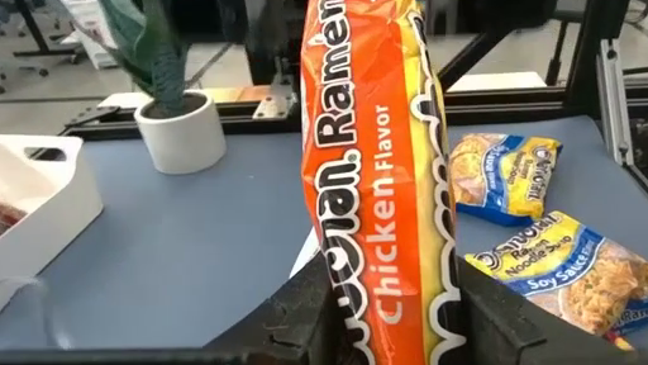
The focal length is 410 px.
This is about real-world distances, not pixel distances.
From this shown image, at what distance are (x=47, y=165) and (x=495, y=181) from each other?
0.49 meters

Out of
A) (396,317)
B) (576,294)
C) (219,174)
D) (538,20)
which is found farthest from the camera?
(219,174)

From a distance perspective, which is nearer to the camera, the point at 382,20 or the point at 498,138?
the point at 382,20

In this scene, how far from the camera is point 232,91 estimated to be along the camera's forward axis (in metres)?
0.71

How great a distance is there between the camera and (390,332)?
73 millimetres

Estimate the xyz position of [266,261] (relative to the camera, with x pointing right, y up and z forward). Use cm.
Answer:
(-5.3, -7.3, 38.3)

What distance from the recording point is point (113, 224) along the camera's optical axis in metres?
0.46

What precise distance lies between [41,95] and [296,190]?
363.1 centimetres

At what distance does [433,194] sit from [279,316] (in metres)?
0.04

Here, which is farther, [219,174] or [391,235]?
[219,174]

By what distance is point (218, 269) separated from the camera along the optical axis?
1.254 feet

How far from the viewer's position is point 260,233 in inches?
16.39

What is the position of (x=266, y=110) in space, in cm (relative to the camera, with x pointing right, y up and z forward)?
(-8.3, 10.4, 60.7)

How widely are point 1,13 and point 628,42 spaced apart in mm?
4909

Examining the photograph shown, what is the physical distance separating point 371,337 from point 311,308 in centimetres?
1.3

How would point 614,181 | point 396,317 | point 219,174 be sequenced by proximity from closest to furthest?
point 396,317 → point 614,181 → point 219,174

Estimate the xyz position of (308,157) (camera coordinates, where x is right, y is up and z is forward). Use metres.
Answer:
(-0.003, 0.005, 0.090)

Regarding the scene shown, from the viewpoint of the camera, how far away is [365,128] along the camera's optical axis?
0.09 metres

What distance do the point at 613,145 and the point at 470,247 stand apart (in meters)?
0.23

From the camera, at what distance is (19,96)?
3.32 metres

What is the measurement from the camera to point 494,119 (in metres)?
0.54

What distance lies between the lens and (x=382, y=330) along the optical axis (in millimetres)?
73

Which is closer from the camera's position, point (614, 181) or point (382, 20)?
point (382, 20)
